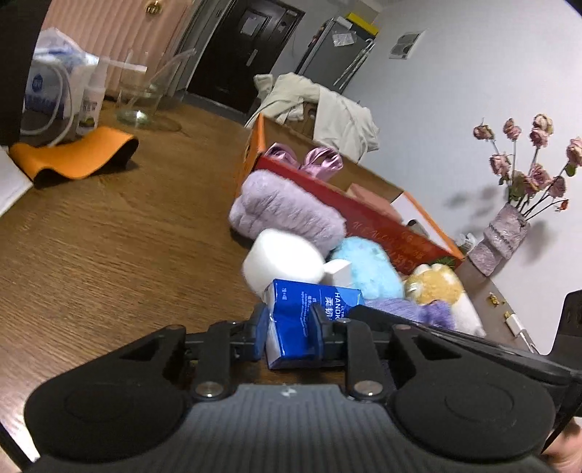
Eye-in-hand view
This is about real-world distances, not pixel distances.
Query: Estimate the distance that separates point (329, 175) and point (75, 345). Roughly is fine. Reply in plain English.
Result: approx 39 centimeters
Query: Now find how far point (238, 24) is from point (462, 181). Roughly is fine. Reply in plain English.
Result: It's about 426 centimeters.
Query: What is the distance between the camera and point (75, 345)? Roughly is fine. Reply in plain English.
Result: The camera is 10 centimeters from point (75, 345).
